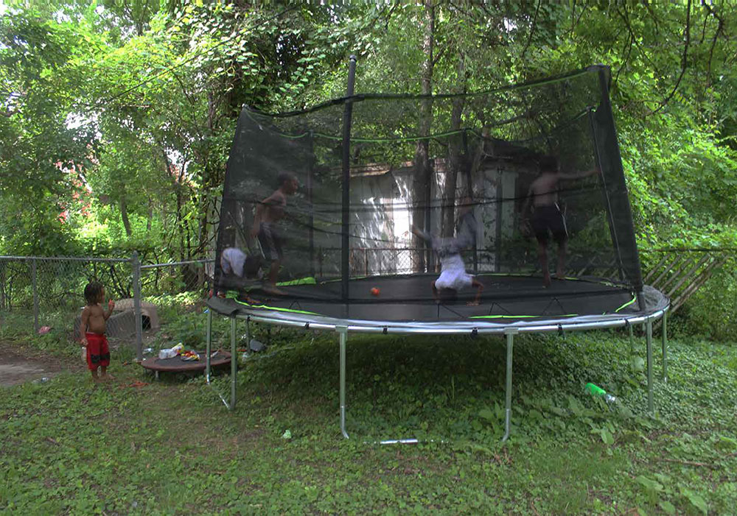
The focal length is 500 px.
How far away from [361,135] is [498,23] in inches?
140

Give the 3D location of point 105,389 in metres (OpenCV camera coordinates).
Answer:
(-2.18, 1.09, 4.17)

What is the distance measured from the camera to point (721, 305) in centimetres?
586

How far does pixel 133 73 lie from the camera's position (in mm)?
7059

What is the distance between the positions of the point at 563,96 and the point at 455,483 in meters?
2.87

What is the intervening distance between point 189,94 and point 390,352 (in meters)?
5.34

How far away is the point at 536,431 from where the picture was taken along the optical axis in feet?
10.3

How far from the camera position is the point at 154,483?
2635 mm

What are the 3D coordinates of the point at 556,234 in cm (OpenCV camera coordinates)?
(146, -18, 392)

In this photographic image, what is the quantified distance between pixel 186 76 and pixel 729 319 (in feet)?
25.5

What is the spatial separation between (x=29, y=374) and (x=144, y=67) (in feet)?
14.2

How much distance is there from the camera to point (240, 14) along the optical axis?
777cm

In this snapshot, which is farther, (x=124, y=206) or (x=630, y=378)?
(x=124, y=206)

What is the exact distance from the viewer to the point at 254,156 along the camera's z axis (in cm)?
413

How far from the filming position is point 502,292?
3689 millimetres

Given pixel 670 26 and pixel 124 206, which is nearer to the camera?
pixel 670 26

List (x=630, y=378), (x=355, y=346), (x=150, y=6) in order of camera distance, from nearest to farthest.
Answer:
(x=630, y=378)
(x=355, y=346)
(x=150, y=6)

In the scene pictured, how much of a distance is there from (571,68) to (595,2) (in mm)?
1961

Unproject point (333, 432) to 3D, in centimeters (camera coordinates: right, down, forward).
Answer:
(-23, 113, 324)

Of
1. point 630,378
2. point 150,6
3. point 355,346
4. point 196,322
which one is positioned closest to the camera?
point 630,378

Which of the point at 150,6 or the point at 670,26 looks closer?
the point at 670,26

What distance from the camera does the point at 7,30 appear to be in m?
5.71

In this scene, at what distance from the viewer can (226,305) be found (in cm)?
392
